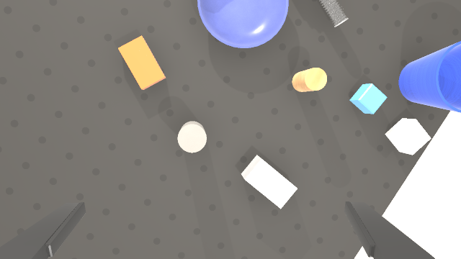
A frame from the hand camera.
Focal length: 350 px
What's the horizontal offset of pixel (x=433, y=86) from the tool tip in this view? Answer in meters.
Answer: 0.230 m right.
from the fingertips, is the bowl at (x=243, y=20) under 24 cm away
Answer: No.
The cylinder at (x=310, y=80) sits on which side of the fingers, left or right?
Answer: Right.
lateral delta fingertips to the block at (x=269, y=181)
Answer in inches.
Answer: 2.0 in right.
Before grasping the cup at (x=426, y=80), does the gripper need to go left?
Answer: No.
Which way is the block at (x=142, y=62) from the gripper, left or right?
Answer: Left.
